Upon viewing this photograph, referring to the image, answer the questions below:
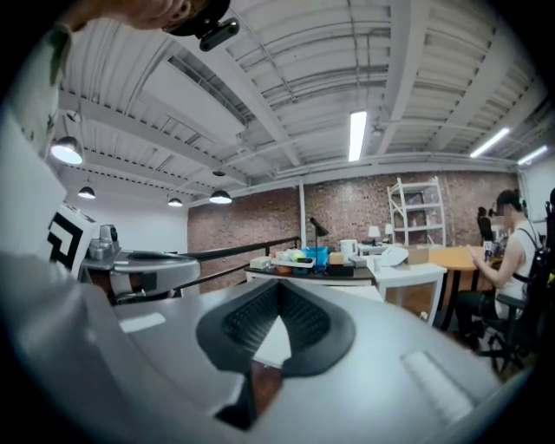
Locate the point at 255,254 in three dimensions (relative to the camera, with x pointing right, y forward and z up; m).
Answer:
(-0.720, 3.761, -1.138)

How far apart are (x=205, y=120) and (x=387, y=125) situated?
2.569 metres

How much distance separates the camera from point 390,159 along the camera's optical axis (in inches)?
90.38

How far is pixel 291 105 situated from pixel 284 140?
23.24 inches

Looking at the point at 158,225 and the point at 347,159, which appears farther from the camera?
the point at 158,225

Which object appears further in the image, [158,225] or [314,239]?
[158,225]

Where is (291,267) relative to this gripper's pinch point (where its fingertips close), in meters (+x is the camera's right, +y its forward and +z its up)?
(0.118, 1.033, -0.414)

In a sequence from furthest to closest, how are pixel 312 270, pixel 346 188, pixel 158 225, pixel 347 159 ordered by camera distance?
pixel 158 225, pixel 346 188, pixel 347 159, pixel 312 270

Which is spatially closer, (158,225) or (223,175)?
(223,175)

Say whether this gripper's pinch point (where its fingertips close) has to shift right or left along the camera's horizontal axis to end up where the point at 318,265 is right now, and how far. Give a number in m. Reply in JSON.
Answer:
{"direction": "right", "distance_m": 0.403}

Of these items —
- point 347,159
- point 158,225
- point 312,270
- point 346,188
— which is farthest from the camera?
point 158,225

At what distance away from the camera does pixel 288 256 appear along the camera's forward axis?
1198 millimetres

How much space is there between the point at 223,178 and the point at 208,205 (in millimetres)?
1566

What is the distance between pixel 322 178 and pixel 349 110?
1704 mm

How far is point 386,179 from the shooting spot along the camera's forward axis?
2476mm

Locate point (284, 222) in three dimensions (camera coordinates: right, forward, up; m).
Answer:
(0.119, 3.495, -0.164)

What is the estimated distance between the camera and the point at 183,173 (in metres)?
3.424

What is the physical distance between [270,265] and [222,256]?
0.526 meters

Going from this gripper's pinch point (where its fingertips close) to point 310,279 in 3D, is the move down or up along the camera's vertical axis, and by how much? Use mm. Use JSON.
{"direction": "down", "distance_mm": 464}

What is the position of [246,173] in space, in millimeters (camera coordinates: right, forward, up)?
(-1006, 3824, 1328)

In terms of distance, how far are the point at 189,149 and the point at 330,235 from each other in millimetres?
3655

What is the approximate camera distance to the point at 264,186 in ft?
12.653

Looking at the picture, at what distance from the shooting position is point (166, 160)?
259.8 cm

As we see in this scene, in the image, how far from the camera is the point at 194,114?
4.076 feet

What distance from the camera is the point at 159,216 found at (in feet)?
14.013

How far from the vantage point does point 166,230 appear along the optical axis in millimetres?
4565

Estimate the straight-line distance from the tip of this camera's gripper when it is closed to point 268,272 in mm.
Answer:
1165
